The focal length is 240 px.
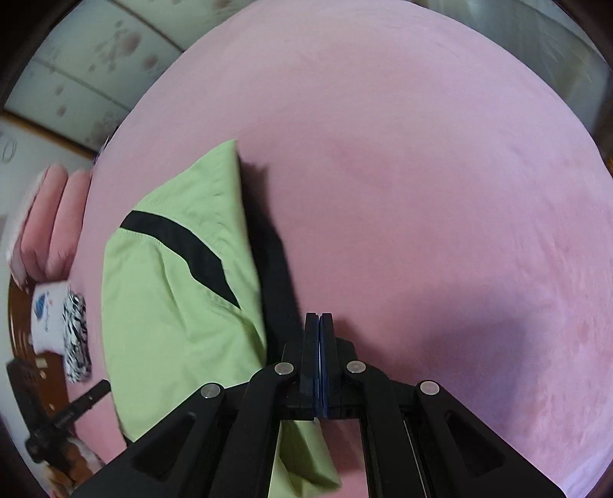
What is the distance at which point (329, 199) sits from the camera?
0.602ft
